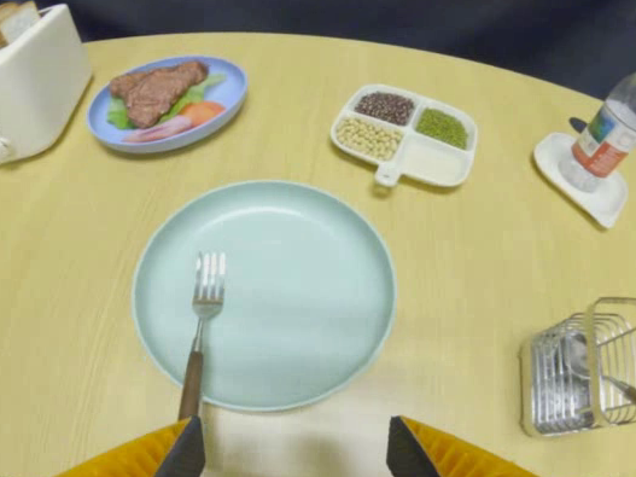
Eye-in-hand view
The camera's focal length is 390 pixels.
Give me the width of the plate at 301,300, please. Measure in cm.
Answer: 20.9 cm
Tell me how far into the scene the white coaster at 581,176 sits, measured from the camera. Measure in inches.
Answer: 15.2 in
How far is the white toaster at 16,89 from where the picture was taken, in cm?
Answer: 27.8 cm
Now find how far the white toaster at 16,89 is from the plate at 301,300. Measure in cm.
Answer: 38.8 cm
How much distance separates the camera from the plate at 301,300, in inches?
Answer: 12.3 in
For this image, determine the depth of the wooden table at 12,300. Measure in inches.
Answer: 11.5 in
